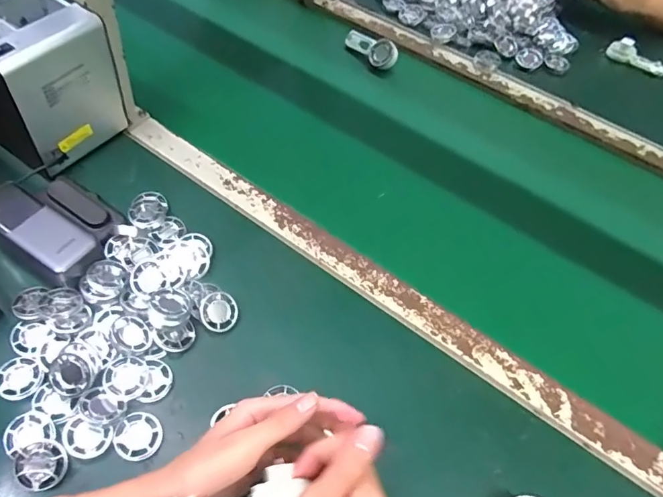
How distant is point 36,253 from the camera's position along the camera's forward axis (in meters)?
0.42

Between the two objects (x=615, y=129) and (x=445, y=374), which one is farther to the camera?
(x=615, y=129)

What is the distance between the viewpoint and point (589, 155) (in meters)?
0.74

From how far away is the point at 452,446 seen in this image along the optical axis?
429 mm

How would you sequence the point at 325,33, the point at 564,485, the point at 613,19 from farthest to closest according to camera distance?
1. the point at 613,19
2. the point at 325,33
3. the point at 564,485

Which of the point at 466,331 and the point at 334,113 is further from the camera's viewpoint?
the point at 334,113

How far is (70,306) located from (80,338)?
38mm

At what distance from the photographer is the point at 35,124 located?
47.7cm

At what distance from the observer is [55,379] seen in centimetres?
38.6

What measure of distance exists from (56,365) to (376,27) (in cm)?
72.4

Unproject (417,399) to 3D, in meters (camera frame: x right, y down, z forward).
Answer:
(0.079, 0.142, 0.455)

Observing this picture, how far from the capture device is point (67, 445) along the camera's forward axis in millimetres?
364

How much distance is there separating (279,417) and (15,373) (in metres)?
0.26

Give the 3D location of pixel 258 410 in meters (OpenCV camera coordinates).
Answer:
(-0.052, 0.114, 0.327)

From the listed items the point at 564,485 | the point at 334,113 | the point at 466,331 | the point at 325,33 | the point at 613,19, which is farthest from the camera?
the point at 613,19

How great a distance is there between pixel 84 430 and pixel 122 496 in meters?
0.11

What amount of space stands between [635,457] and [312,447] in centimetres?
32.0

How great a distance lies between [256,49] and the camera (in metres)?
0.79

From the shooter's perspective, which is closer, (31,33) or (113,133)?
(31,33)

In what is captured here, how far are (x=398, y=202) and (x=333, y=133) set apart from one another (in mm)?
125

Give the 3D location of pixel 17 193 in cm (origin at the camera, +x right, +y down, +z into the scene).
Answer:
(-31.6, -5.6, 45.5)

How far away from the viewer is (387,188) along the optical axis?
0.62m

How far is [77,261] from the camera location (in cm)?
43.0
